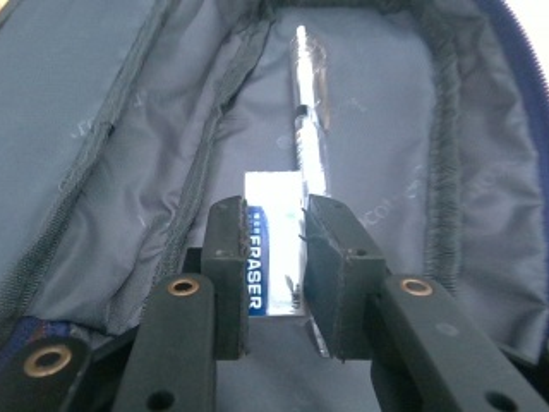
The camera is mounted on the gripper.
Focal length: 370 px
| the white eraser located at (273, 249)-the silver pen located at (309, 121) closer to camera | the white eraser |
| range to point (368, 127) | 16.2 centimeters |
| point (45, 284) z distance from camera | 10.6 centimeters |
| line length the white eraser located at (273, 249) to the silver pen located at (309, 121) | 8.0 centimeters |
| point (120, 134) or point (268, 210) in front | point (268, 210) |
